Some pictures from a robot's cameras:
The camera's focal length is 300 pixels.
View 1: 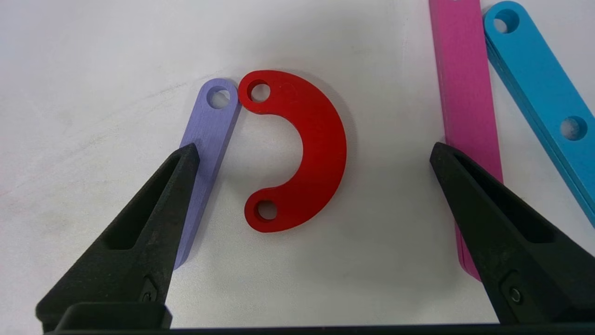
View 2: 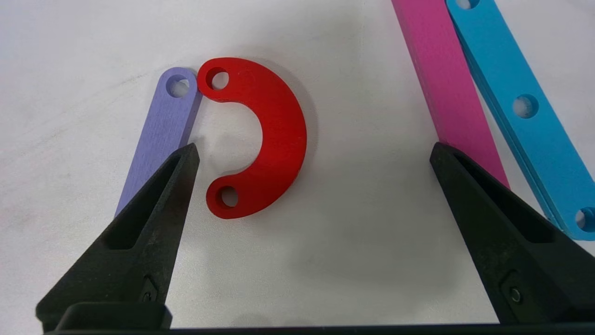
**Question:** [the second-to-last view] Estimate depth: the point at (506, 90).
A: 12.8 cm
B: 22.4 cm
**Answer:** A

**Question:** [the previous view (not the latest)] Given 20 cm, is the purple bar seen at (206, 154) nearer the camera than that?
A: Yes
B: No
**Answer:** A

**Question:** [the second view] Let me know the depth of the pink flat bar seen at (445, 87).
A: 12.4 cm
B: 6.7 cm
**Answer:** A

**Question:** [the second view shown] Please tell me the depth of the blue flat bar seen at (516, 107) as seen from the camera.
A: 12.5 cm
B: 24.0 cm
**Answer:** A

